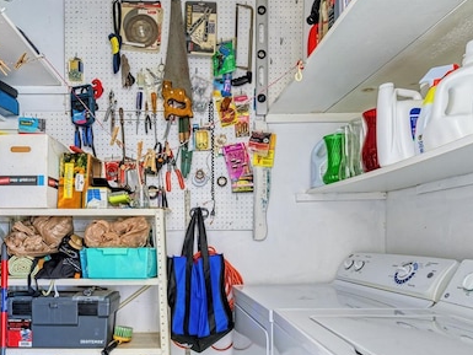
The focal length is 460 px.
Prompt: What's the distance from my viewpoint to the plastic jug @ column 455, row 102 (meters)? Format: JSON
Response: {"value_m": 1.16}

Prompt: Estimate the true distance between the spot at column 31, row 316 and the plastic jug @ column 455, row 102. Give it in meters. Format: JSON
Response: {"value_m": 1.62}

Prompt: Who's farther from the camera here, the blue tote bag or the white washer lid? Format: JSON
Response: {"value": "blue tote bag"}

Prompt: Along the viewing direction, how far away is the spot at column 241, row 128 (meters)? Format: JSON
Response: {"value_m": 2.15}

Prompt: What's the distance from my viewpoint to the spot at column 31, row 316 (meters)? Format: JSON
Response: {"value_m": 1.87}

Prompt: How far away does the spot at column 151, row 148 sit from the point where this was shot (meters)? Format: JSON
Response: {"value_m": 2.14}

